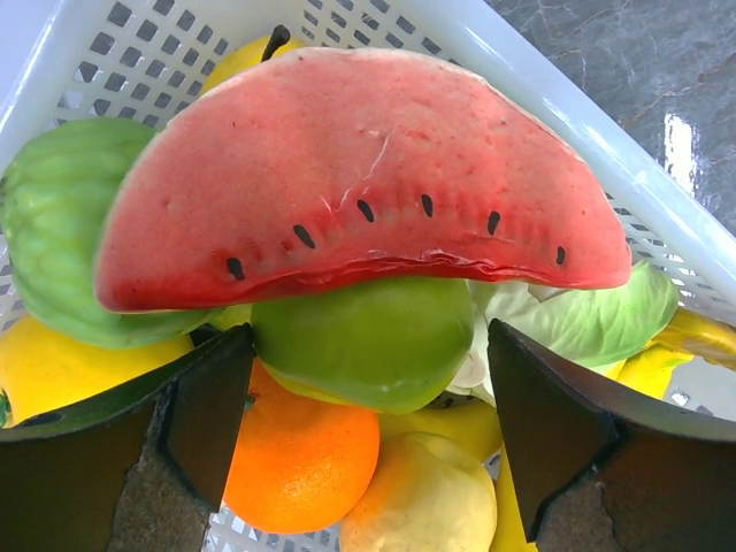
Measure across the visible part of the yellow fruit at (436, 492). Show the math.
Real size ≈ 5.9 cm
Opposite edges: (366, 492), (493, 492)
Size in pixels = 493 - 366 = 127 px
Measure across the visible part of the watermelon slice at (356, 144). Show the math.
Real size ≈ 6.2 cm
Opposite edges: (352, 50), (364, 280)
Size in pixels = √((364 - 352)² + (280 - 50)²) = 230 px
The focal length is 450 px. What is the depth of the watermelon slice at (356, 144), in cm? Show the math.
Depth = focal length × real size / size in pixels = 450 × 6.2 / 230 = 12.1 cm
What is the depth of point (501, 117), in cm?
13.3
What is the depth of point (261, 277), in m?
0.103
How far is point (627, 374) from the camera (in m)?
0.236
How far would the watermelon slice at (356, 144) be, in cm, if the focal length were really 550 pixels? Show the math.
Depth = focal length × real size / size in pixels = 550 × 6.2 / 230 = 14.8 cm
